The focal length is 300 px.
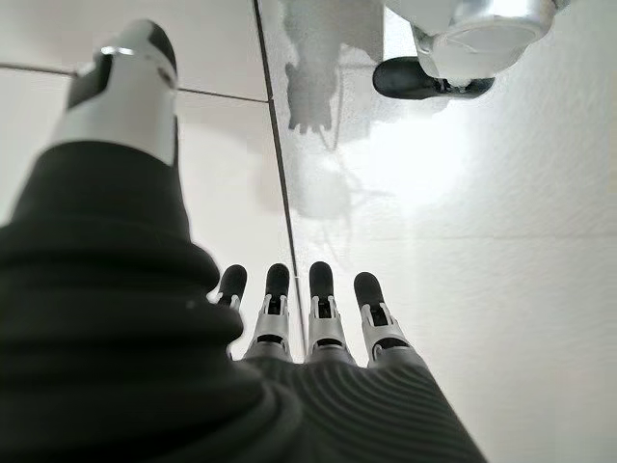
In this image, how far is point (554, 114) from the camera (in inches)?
20.53

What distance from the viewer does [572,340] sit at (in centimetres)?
59.8

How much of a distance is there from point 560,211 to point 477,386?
401 mm

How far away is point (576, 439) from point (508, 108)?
0.698 meters

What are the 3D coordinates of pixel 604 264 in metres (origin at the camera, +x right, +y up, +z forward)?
(0.573, -0.090, 0.553)

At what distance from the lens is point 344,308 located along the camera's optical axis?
71.3cm

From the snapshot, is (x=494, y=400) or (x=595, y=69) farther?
(x=494, y=400)

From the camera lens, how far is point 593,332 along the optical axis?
0.585 meters

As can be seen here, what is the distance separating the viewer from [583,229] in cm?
54.9

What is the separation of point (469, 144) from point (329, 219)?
304mm

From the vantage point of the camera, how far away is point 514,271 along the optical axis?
1.969 ft

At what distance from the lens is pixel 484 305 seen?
63.0 centimetres

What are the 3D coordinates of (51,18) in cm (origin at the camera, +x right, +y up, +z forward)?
(-15.5, 12.9, 20.4)

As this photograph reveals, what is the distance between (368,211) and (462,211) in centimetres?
17.7

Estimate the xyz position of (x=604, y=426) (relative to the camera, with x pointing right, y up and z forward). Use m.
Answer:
(0.650, -0.433, 0.618)

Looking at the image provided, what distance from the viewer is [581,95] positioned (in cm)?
50.0

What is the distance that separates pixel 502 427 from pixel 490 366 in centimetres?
15.1

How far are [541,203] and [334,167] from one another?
38.1 cm

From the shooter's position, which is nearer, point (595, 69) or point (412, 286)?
point (595, 69)

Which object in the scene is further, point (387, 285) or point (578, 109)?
point (387, 285)

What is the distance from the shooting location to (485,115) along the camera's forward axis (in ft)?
1.839
